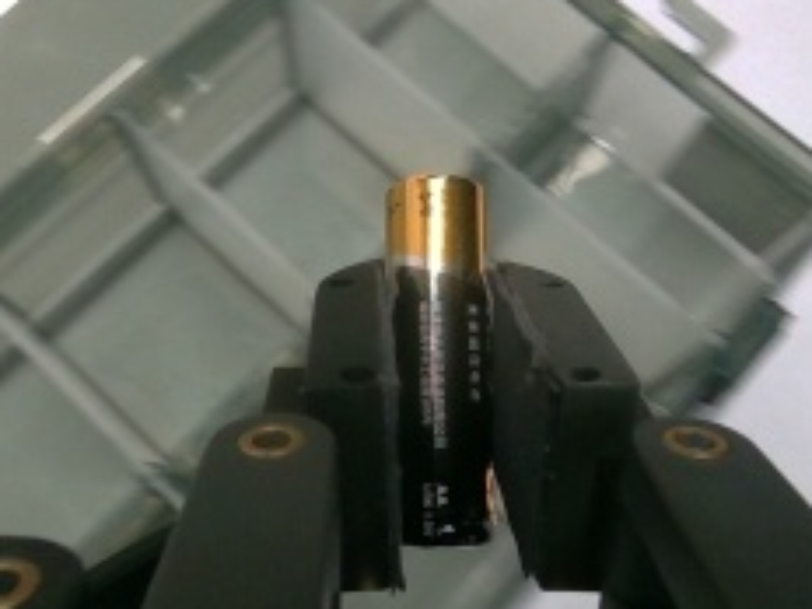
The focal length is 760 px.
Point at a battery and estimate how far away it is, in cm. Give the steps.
Position in the image: (435, 204)
Edges: (432, 175), (448, 542)
Size in the image = √((448 - 432)² + (542 - 175)²) = 367 px
Physical size ≈ 5.3 cm
Depth = focal length · physical size / size in the image = 760 · 5.3 / 367 = 11.0 cm
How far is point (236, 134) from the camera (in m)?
0.20
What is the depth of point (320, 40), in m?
0.18
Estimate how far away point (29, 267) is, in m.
0.19
